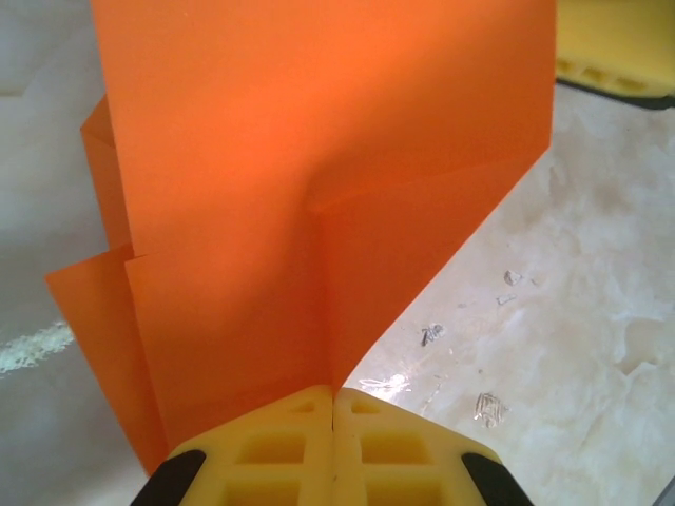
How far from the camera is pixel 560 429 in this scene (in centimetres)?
18.7

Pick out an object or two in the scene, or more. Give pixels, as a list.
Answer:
- paper plane [316,158]

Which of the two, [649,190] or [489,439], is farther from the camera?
[649,190]

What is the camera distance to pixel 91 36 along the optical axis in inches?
4.68

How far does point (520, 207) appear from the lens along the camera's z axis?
0.19 metres

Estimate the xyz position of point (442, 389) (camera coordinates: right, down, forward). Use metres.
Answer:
(0.044, 0.052, 0.161)

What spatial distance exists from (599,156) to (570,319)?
89 mm

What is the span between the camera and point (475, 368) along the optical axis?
169 mm

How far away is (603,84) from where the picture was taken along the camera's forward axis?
0.14 m

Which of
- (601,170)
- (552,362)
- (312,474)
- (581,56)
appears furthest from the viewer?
(601,170)

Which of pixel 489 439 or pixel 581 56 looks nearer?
pixel 581 56

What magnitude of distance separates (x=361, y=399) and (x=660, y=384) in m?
0.23

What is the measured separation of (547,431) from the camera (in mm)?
184

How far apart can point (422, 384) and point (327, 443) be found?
0.10m

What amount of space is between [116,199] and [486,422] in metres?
0.16

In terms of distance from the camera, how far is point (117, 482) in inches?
4.47

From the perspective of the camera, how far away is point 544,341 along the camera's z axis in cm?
18.8

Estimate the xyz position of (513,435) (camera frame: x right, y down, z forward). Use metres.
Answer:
(0.078, 0.076, 0.175)
